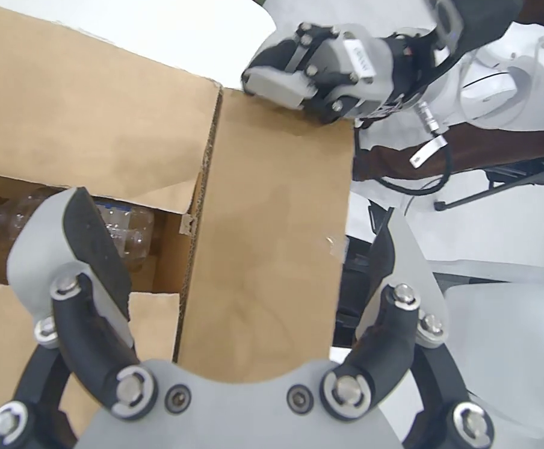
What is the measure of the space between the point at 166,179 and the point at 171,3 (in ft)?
1.041

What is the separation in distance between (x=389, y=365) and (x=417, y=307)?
20mm

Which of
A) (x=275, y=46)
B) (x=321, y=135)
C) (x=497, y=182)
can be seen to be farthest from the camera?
(x=497, y=182)

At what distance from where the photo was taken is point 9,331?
0.174 m

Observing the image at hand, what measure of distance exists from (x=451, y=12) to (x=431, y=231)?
1590 millimetres

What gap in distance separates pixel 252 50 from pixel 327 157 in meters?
0.288

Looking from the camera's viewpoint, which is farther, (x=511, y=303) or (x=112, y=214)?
(x=511, y=303)

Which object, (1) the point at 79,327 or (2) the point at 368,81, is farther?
(2) the point at 368,81

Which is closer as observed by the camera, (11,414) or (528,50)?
(11,414)

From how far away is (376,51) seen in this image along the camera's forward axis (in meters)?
0.229

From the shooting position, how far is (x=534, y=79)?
26.8 centimetres

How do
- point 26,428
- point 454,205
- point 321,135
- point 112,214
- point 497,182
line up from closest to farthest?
point 26,428, point 321,135, point 112,214, point 497,182, point 454,205

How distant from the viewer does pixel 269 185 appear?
0.799 feet

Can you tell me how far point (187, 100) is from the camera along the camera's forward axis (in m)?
0.232

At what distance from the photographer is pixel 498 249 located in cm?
181.6

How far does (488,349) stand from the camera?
1.404 feet

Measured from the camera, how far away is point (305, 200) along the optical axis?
0.823ft

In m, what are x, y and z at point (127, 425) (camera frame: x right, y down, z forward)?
(-0.028, 0.039, 0.055)

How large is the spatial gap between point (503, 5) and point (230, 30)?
1.249 ft

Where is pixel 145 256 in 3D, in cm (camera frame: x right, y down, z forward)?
(-14.7, 3.7, 32.6)

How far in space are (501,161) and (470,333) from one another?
58.6 centimetres

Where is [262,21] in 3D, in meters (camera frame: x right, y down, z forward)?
(-0.014, -0.331, 0.436)

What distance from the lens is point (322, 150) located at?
0.255 meters
